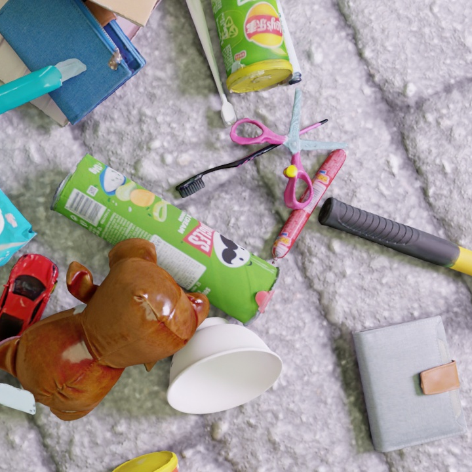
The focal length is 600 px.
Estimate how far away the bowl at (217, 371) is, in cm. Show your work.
Opposite edges: (169, 369), (282, 368)
Actual size across the view ≈ 11.4 cm
Size in pixels = sqrt((282 - 169)^2 + (369 - 368)^2) = 113 px
Distance from the camera = focal length * actual size / size in pixels = 600 * 11.4 / 113 = 60.5 cm
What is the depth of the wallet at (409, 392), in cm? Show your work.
Opposite edges: (399, 323), (422, 443)
Actual size across the view ≈ 13.1 cm
Size in pixels = sqrt((422 - 399)^2 + (443 - 323)^2) = 122 px
Distance from the camera = focal length * actual size / size in pixels = 600 * 13.1 / 122 = 64.4 cm
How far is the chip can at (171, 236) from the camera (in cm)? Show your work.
Opposite edges: (64, 178), (268, 301)
Actual size across the view ≈ 24.3 cm
Size in pixels = sqrt((268 - 64)^2 + (301 - 178)^2) = 238 px
Distance from the camera = focal length * actual size / size in pixels = 600 * 24.3 / 238 = 61.3 cm
